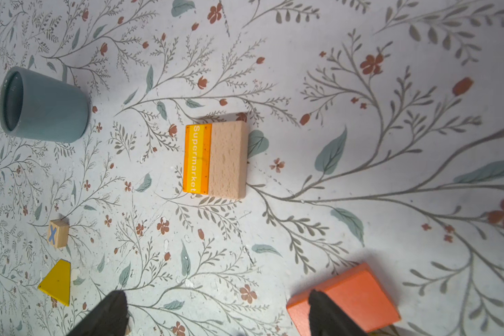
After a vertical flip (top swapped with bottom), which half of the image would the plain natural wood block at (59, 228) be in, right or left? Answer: left
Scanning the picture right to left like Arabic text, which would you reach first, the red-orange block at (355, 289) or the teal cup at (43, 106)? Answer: the red-orange block
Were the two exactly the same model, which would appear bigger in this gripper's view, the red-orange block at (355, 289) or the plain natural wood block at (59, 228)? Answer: the red-orange block
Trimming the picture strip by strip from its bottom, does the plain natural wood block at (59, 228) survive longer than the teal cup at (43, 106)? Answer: no
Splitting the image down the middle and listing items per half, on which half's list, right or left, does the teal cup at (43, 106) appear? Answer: left
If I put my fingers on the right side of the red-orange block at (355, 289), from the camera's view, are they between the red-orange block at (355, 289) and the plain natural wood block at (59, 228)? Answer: no
